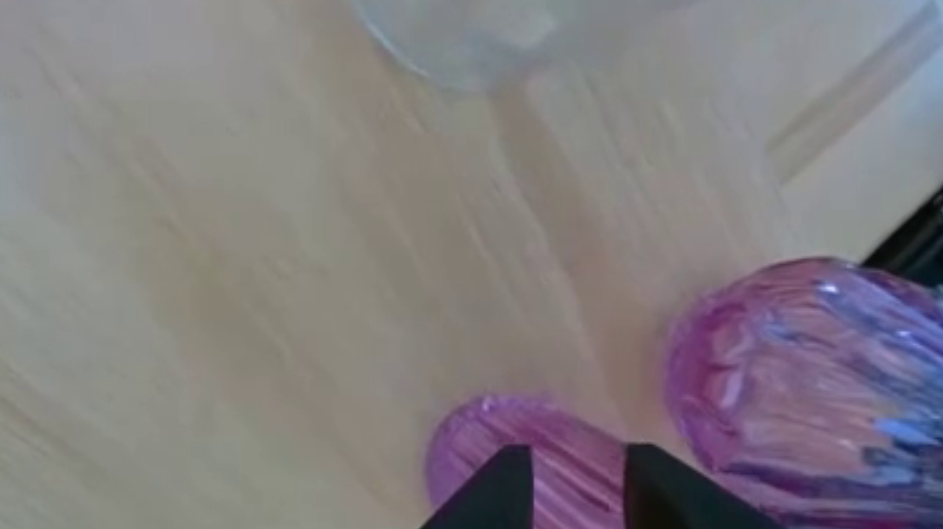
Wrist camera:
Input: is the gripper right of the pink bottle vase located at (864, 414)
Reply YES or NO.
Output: NO
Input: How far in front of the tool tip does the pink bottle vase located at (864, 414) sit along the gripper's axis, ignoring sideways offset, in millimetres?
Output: 36
